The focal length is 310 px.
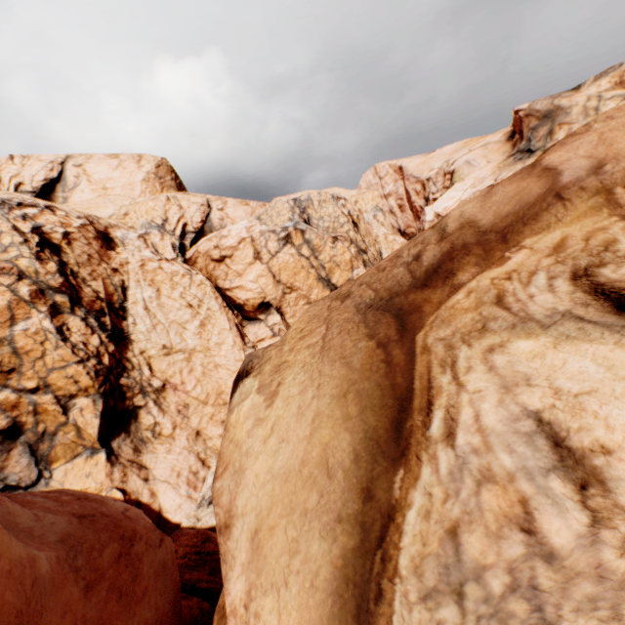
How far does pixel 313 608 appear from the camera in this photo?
2.49 metres

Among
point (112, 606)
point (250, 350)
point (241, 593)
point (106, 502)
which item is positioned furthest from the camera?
point (250, 350)

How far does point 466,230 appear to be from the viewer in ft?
17.8

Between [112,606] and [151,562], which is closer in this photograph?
[112,606]

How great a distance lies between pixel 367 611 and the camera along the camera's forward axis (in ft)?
7.74

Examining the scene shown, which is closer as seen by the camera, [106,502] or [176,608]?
[176,608]

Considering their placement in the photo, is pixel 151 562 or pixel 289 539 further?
pixel 151 562

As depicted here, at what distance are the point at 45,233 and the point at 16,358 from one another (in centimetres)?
849

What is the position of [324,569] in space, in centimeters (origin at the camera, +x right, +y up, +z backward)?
(10, -216, -262)

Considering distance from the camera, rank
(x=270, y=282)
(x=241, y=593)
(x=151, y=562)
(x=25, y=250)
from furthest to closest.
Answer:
(x=270, y=282) > (x=25, y=250) > (x=151, y=562) > (x=241, y=593)

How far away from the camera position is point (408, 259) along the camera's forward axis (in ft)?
20.3

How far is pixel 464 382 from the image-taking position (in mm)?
3512

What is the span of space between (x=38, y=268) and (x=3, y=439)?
10058mm

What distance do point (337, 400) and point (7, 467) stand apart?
77.7 feet

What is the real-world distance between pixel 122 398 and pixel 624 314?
25067mm

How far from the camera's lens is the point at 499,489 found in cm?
249

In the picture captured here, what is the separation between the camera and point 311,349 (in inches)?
189

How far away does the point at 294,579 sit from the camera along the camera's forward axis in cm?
267

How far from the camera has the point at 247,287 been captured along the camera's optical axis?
102 feet

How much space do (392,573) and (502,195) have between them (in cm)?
582

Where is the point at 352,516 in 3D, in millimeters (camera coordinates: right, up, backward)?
(358, -1841, -2826)

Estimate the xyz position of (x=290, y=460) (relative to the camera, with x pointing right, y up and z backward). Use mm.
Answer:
(-242, -1630, -3443)

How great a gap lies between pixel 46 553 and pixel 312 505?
4269 mm
